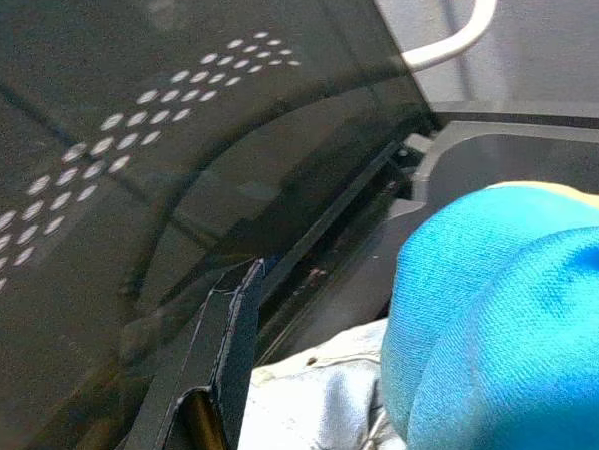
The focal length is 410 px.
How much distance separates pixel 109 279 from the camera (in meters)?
0.221

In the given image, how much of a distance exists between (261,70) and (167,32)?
0.058 m

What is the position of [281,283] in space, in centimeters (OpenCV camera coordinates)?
(-1.2, 4.0, 28.5)

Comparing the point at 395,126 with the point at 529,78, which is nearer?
the point at 395,126

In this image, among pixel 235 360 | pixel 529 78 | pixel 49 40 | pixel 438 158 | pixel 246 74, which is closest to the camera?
pixel 235 360

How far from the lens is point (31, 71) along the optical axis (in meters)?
0.175

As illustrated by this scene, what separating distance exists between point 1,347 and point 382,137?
26.4 cm

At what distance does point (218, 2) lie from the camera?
0.216m

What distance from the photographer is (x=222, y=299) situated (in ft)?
0.283

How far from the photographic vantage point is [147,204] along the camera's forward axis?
224 millimetres

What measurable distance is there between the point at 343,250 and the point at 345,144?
0.076m

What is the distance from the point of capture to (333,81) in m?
0.271

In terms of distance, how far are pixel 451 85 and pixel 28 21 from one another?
0.535 m

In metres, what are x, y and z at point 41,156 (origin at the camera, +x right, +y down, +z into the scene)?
(-0.118, -0.031, 0.187)

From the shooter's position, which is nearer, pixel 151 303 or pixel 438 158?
pixel 151 303

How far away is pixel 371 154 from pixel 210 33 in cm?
14.4

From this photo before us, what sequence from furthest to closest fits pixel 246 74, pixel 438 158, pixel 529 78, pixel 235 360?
pixel 529 78 > pixel 438 158 > pixel 246 74 > pixel 235 360

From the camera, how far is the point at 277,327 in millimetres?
281

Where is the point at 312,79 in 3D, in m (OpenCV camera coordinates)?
(0.008, -0.094, 0.262)

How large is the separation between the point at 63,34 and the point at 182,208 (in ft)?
0.333

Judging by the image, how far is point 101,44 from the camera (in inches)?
7.41

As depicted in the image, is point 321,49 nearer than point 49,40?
No

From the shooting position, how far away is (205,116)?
9.06 inches
